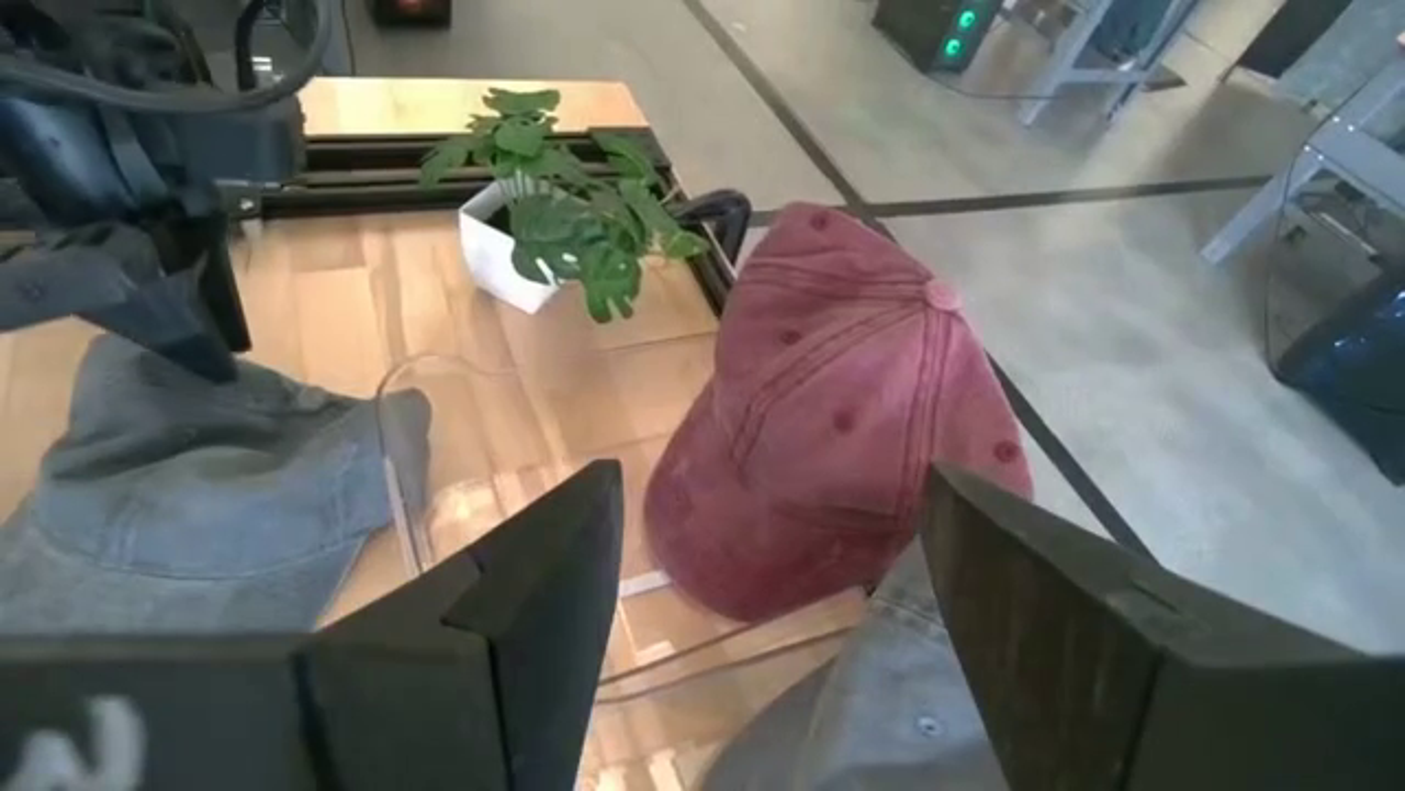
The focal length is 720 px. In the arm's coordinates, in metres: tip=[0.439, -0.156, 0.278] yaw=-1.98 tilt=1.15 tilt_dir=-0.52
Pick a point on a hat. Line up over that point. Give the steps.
Hat: pixel (850, 394)
Going straight down, the gripper lands: below the picture
Offset right in the picture ~ 0.083 m
Offset up in the picture ~ 0.155 m
Picture right, in the arm's axes = (cos(yaw), sin(yaw)) = (cos(-1.98), sin(-1.98)) = (-0.398, -0.917)
Picture up, in the arm's axes = (-sin(yaw), cos(yaw)) = (0.917, -0.398)
Move = offset right * picture right + offset up * picture up = 0.083 * (-0.398, -0.917) + 0.155 * (0.917, -0.398) = (0.109, -0.138) m
Target = tip + move = (0.439, -0.156) + (0.109, -0.138) = (0.548, -0.294) m
Distance to move = sqrt(0.109**2 + (-0.138)**2) = 0.176 m
Already lined up (within 0.02 m)? 0.176 >= 0.02, so no
